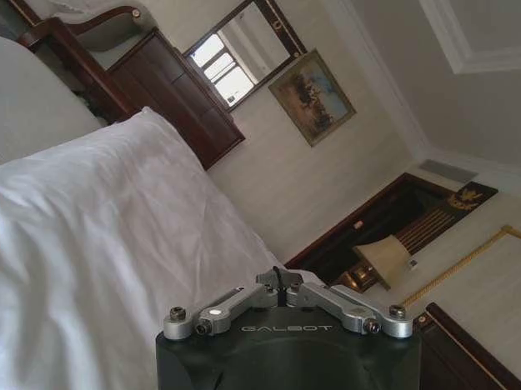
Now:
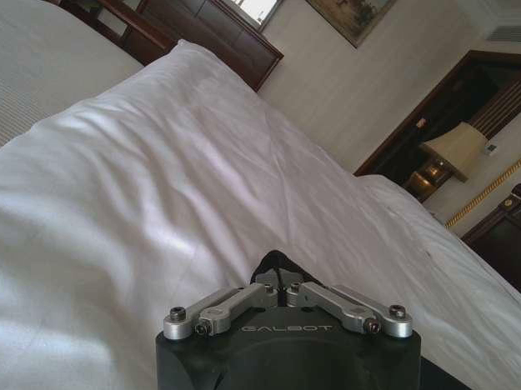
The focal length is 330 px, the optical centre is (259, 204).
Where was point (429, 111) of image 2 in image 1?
[366, 216]
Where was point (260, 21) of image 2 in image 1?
[230, 103]
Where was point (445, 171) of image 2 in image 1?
[372, 276]
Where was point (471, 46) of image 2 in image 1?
[406, 169]
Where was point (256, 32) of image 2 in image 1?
[224, 112]
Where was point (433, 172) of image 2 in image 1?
[362, 275]
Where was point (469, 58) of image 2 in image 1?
[404, 179]
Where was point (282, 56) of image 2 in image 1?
[243, 138]
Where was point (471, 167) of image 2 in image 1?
[394, 277]
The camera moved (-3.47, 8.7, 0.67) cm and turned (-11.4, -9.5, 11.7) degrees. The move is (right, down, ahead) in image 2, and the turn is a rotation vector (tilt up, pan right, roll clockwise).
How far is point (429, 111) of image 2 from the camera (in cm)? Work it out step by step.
Match in image 1: (366, 216)
Lens distortion: small
Corrected for the turn = (366, 216) rotated by (11.4, 9.5, -11.7) degrees = (426, 118)
Parallax in y = 118 - 111 = 7 px, too small to triangulate
Depth by eye ~ 347.6 cm
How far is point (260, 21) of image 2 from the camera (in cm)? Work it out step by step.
Match in image 1: (230, 103)
Lens distortion: small
Corrected for the turn = (230, 103) rotated by (11.4, 9.5, -11.7) degrees = (256, 30)
Parallax in y = 30 - 21 = 9 px, too small to triangulate
Depth by eye ~ 304.2 cm
